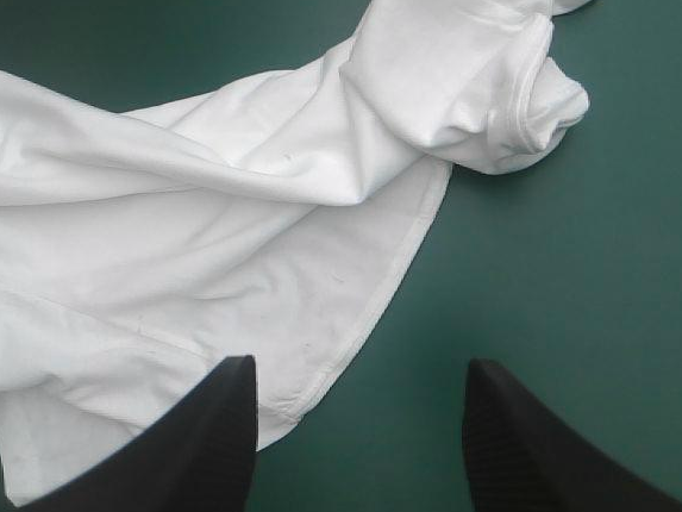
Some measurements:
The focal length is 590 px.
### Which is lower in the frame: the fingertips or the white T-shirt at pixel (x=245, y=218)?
The fingertips

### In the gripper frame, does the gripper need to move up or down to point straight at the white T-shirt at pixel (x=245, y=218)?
Down

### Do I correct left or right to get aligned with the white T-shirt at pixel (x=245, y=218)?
Left

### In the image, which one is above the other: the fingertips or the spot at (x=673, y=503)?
The fingertips

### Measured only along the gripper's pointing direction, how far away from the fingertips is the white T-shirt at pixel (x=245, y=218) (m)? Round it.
0.24 metres

